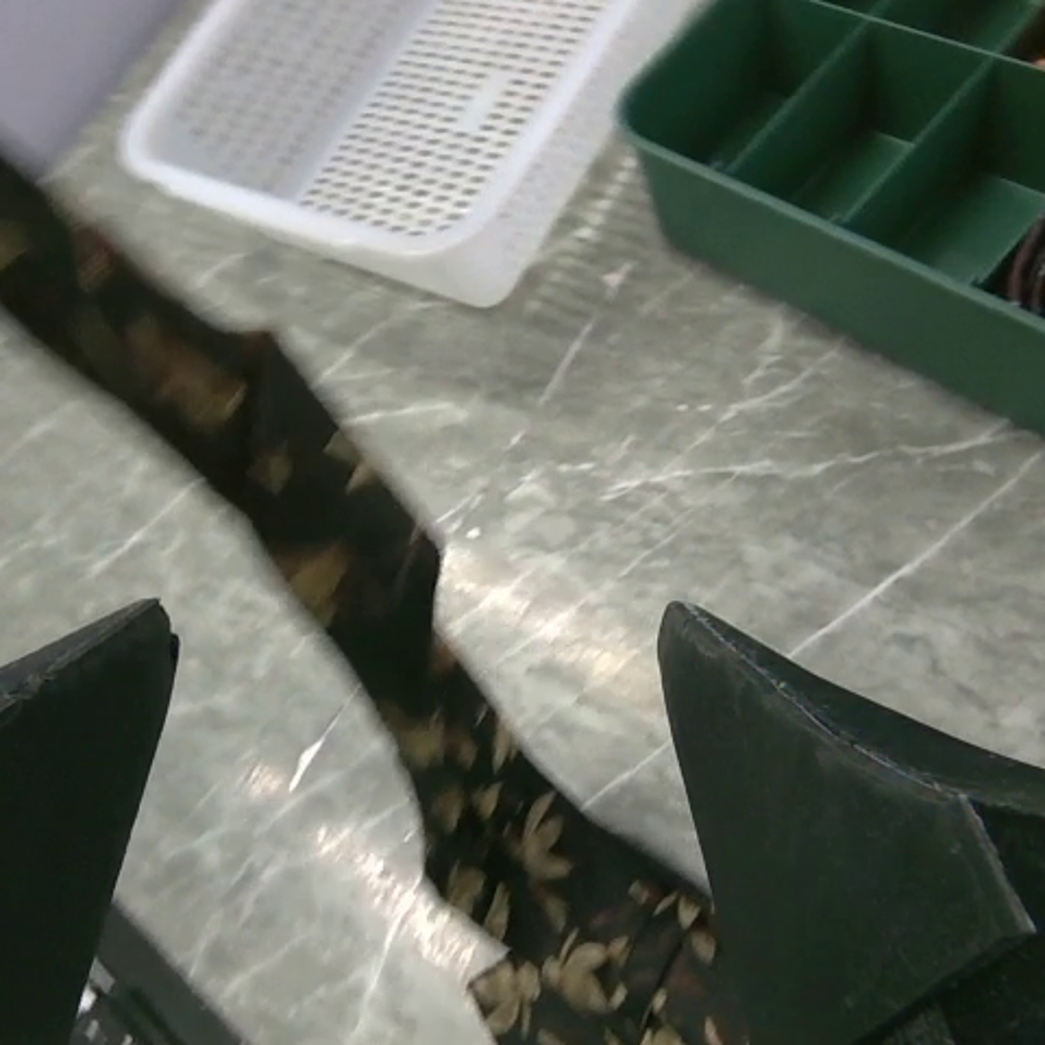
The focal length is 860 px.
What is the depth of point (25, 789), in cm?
9.8
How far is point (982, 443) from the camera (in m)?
0.369
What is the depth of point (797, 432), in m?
0.400
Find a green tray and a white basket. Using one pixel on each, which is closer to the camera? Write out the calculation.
Green tray: pixel (858, 157), depth ≈ 43.6 cm
White basket: pixel (410, 140), depth ≈ 55.7 cm
Comparison: 43.6 < 55.7
Answer: green tray
